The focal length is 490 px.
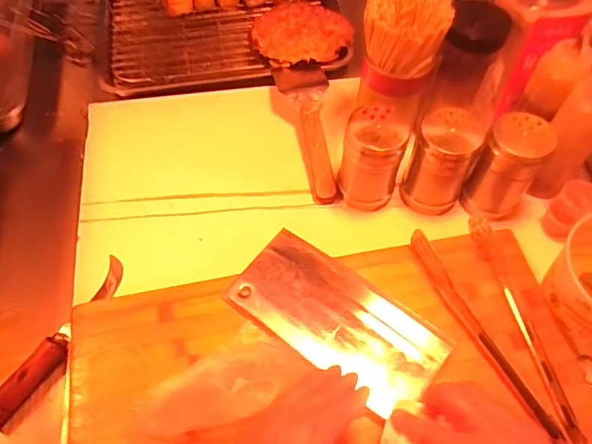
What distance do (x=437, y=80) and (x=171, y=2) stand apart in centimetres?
37.5

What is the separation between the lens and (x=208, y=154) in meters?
0.61

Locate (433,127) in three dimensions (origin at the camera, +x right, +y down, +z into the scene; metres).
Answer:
(0.136, -0.093, 0.484)

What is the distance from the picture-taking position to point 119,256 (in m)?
0.52

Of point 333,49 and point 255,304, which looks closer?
point 255,304

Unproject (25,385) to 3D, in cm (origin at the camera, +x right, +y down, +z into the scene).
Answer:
(-24.7, 14.9, 44.7)

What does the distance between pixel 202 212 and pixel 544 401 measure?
0.38 metres

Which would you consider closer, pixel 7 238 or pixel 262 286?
pixel 262 286

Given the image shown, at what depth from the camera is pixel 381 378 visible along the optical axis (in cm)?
44.0

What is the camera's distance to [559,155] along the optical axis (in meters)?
0.51

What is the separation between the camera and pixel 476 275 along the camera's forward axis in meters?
0.49

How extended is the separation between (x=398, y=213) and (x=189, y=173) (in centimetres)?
25.6

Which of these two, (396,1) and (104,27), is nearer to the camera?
(396,1)

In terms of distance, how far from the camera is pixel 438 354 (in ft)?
1.47

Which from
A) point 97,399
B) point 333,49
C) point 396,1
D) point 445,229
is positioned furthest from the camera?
point 333,49

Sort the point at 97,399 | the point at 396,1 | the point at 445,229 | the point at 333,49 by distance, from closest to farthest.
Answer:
1. the point at 97,399
2. the point at 396,1
3. the point at 445,229
4. the point at 333,49

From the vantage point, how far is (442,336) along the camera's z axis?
0.46m

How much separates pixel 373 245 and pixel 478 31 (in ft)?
0.77

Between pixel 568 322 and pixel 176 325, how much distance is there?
14.67 inches

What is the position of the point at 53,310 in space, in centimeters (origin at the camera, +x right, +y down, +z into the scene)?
(-25.3, 9.3, 51.2)

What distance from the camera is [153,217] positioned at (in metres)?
0.54

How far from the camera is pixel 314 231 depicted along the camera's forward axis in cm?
53.6

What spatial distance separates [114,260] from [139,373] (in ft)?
0.43
